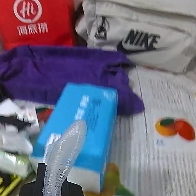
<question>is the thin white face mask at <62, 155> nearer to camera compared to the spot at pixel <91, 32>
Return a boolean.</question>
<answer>true</answer>
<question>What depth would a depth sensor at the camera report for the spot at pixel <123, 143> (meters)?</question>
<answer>0.278 m</answer>
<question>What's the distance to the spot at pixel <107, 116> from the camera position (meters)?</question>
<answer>0.243 m</answer>
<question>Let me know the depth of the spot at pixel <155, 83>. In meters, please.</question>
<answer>0.426 m</answer>
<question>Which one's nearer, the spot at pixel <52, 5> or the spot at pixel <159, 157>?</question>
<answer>the spot at pixel <159, 157></answer>
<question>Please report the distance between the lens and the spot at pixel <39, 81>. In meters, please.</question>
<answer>0.405 m</answer>
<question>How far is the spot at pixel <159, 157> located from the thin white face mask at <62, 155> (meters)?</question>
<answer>0.213 m</answer>
